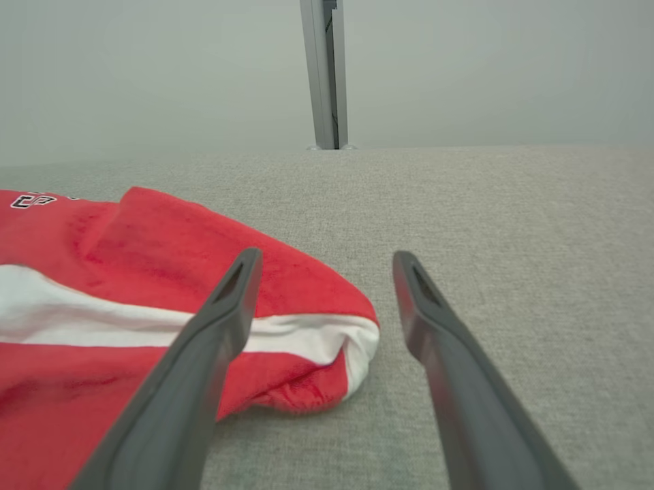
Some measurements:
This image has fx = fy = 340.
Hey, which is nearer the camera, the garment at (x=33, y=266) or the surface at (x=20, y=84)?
the garment at (x=33, y=266)

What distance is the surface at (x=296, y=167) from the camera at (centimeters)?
32.1 cm

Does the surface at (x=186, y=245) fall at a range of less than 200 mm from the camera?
yes

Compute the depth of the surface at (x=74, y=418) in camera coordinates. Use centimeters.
12.1 cm

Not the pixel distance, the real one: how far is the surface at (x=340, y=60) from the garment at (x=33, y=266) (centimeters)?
54.3 cm

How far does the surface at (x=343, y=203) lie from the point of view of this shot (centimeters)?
25.7 cm

